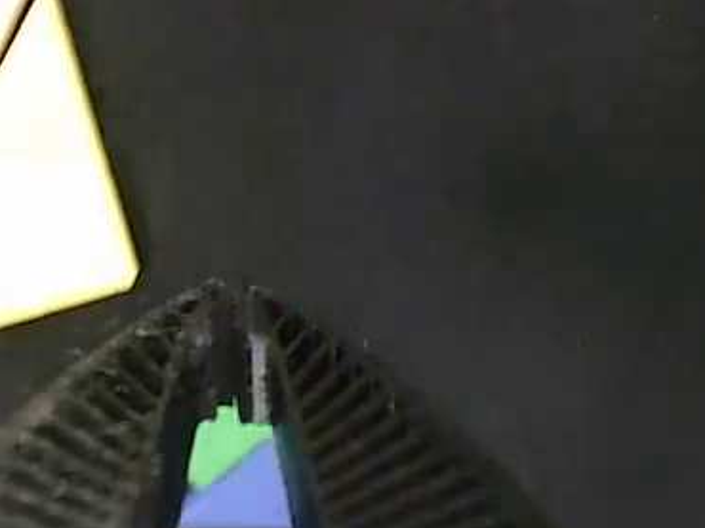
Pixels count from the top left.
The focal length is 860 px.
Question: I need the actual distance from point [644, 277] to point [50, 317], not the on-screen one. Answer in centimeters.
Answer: roughly 15.6 cm

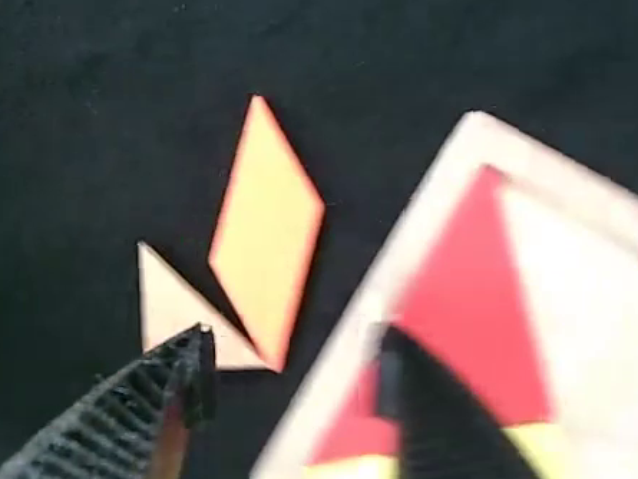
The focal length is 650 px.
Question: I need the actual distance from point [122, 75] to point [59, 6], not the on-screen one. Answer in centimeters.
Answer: roughly 2.8 cm

